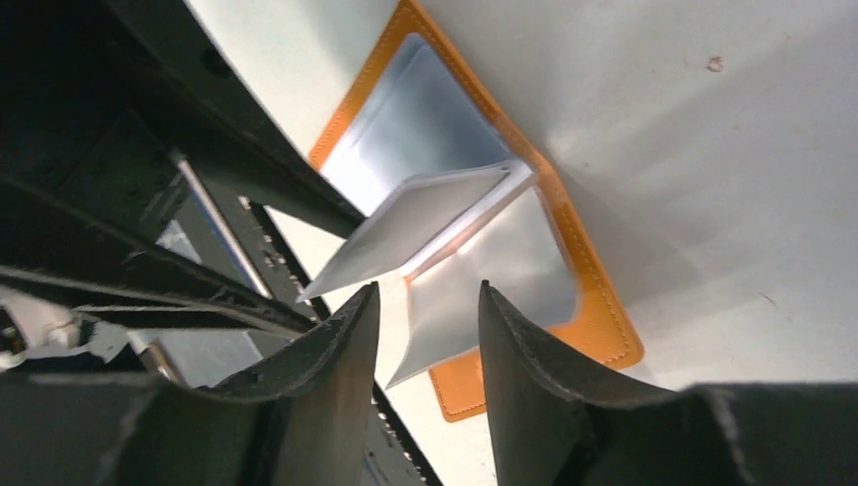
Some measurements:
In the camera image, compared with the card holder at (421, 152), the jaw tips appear lower.
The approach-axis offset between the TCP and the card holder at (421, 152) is 6 centimeters.
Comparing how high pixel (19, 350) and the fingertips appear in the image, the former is lower.
